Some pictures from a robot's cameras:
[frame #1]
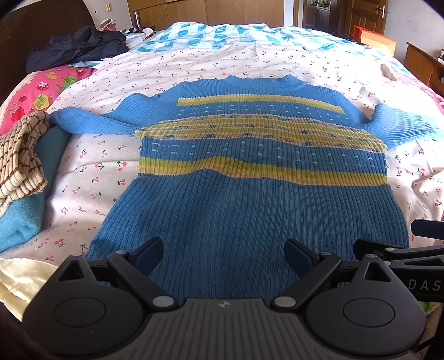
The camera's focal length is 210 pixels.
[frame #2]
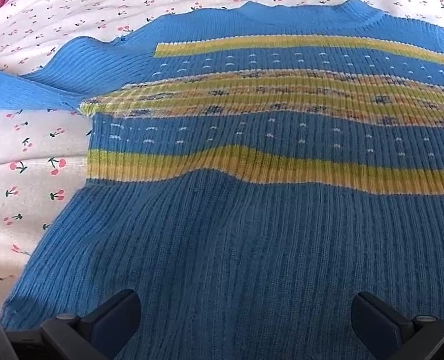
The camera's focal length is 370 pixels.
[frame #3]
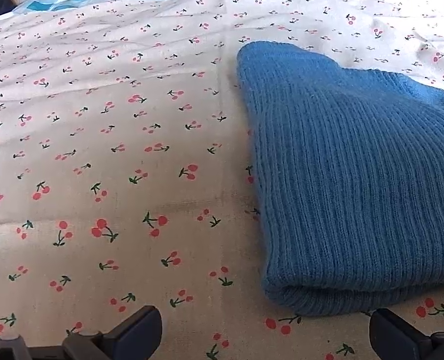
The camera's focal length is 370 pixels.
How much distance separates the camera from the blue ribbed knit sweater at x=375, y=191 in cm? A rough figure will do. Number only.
17

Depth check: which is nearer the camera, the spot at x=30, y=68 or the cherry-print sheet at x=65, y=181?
cherry-print sheet at x=65, y=181

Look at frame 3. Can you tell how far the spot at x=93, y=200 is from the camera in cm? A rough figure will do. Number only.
24

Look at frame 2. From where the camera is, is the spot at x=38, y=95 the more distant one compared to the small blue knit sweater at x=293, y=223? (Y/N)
Y

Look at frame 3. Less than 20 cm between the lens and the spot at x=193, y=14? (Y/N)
N

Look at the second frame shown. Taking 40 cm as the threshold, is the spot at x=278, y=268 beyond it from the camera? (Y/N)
N

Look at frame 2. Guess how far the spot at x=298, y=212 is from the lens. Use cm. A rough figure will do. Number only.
20

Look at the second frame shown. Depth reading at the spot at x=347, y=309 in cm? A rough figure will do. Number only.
16

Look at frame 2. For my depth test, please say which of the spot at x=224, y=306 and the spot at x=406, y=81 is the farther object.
spot at x=406, y=81

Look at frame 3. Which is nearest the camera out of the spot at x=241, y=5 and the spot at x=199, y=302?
spot at x=199, y=302

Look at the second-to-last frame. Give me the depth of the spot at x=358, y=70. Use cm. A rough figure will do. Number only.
29

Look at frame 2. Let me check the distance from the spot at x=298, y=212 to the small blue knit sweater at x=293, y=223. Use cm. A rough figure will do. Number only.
1

